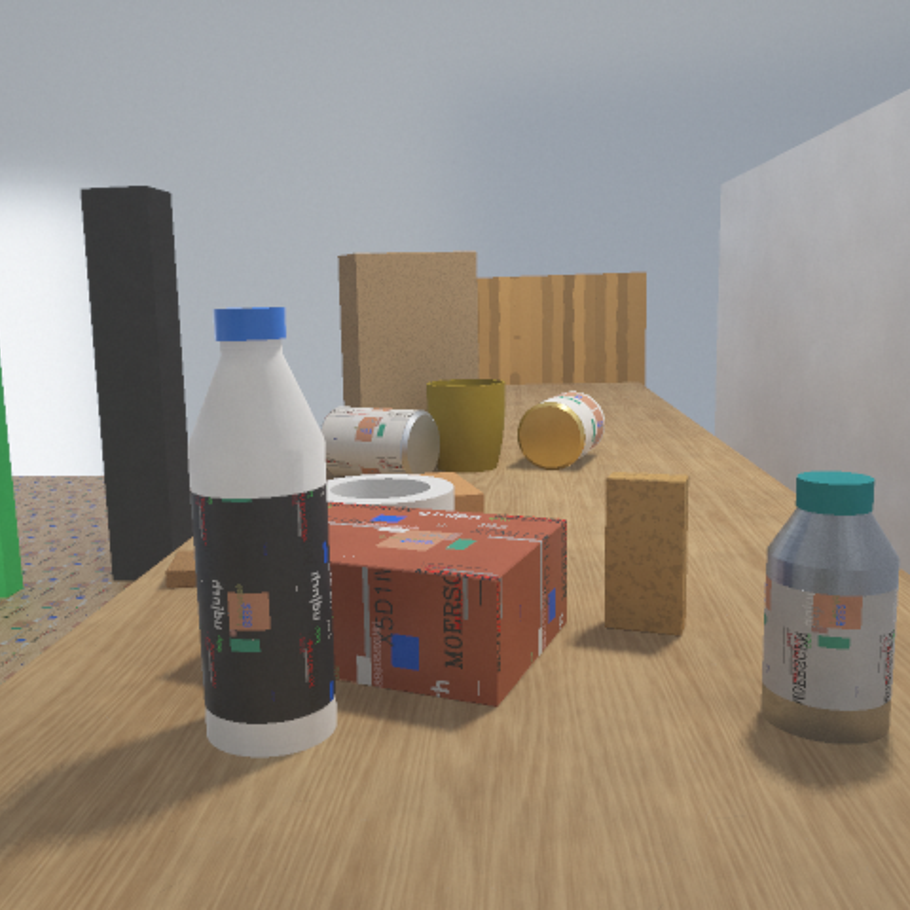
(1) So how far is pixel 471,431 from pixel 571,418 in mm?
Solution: 106
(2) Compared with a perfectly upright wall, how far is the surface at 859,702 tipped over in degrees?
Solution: 1
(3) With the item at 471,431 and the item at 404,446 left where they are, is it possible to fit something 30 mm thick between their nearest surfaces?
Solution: no
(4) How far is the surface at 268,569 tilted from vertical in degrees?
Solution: 0
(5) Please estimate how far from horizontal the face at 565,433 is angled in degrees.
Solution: 90
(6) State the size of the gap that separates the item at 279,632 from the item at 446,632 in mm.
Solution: 26
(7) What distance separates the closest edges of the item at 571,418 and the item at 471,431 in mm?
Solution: 16
